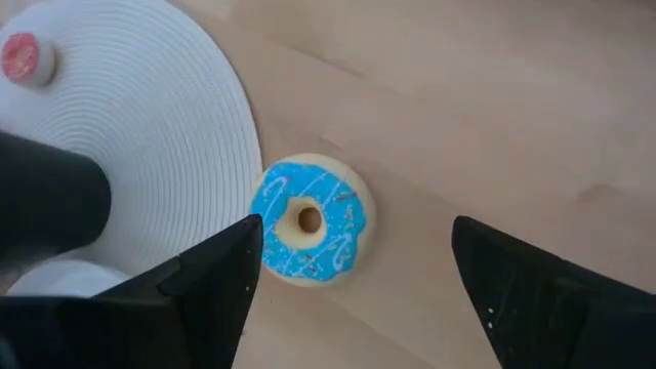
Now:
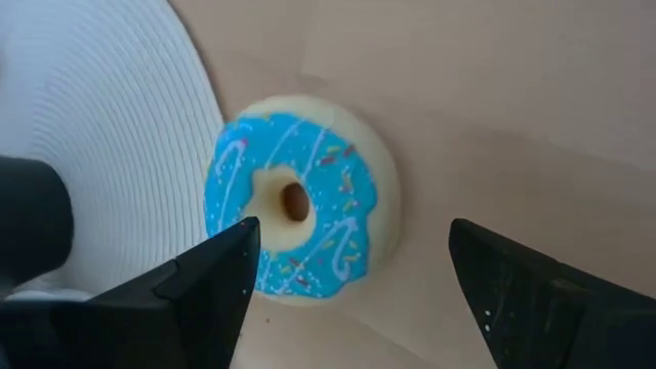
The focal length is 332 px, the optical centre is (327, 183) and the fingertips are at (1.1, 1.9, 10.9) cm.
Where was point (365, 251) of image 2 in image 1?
[353, 255]
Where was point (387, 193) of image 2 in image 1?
[370, 224]
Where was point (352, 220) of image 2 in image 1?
[349, 235]
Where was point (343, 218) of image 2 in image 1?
[344, 233]
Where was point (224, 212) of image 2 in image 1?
[265, 220]
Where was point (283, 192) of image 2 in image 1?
[300, 212]
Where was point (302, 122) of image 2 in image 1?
[327, 173]
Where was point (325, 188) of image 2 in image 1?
[336, 214]
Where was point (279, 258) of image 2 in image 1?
[298, 253]
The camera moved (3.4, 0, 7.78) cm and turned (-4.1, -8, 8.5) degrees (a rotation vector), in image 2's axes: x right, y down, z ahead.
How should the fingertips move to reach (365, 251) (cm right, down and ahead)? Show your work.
In image 1: (353, 255)
Lens distortion: small
Corrected for the turn = (353, 255) rotated by (4.1, 8, -8.5) degrees = (409, 224)
Shift in x = 409 - 365 = 44 px
Pixels from centre = 409 - 327 = 82 px
Depth = (focal length * move right - pixels from centre * move ahead) / shift = (332 * 3.4 - 82 * 7.78) / 44 = (1128.8 - 637.96) / 44 = 490.84 / 44 = 11.2 cm
Right of the camera = (x - centre x) * depth / focal length = (365 - 327) * 11.2 / 332 = 1.3 cm
Down from the camera = (y - centre y) * depth / focal length = (251 - 183) * 11.2 / 332 = 2.3 cm
From the fingertips = (right, down, depth) - fingertips = (1.3, 2.3, 11.2) - (1.1, 1.9, 10.9) = (0.2, 0.4, 0.3) cm
Is that point where the fingertips would close? yes
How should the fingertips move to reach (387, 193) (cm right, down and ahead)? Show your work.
In image 1: (370, 224)
Lens distortion: small
Corrected for the turn = (370, 224) rotated by (4.1, 8, -8.5) degrees = (422, 191)
Shift in x = 422 - 387 = 35 px
Pixels from centre = 422 - 327 = 95 px
Depth = (focal length * move right - pixels from centre * move ahead) / shift = (332 * 3.4 - 95 * 7.78) / 35 = (1128.8 - 739.1) / 35 = 389.7 / 35 = 11.1 cm
Right of the camera = (x - centre x) * depth / focal length = (387 - 327) * 11.1 / 332 = 2.0 cm
Down from the camera = (y - centre y) * depth / focal length = (193 - 183) * 11.1 / 332 = 0.3 cm
From the fingertips = (right, down, depth) - fingertips = (2.0, 0.3, 11.1) - (1.1, 1.9, 10.9) = (0.9, -1.6, 0.2) cm
Is that point where the fingertips would close? maybe
